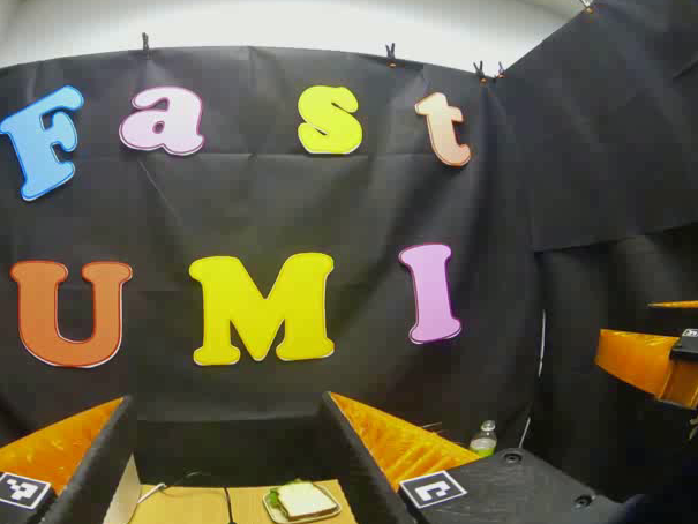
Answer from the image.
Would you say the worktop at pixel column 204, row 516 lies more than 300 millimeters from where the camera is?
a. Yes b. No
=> a. Yes
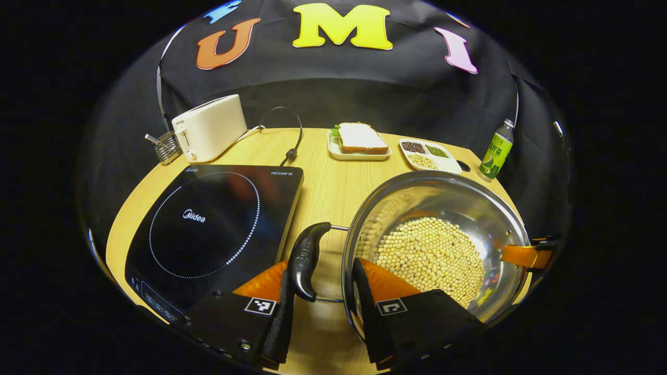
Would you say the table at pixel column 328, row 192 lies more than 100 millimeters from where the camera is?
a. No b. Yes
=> b. Yes
